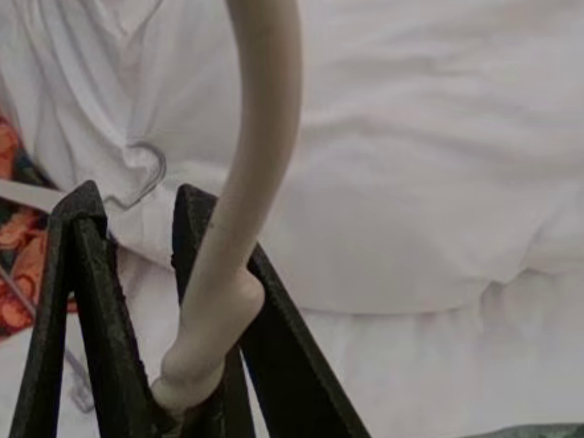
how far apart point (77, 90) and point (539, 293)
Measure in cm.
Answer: Straight line: 58.4 centimetres.
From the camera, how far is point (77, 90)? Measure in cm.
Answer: That's 99.5 centimetres.
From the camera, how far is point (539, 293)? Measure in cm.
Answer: Point (539, 293) sits about 106.4 centimetres away.
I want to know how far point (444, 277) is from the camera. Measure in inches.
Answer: Close to 37.5 inches.
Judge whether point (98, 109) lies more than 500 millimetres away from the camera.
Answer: yes
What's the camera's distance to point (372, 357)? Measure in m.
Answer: 0.962 metres, roughly.
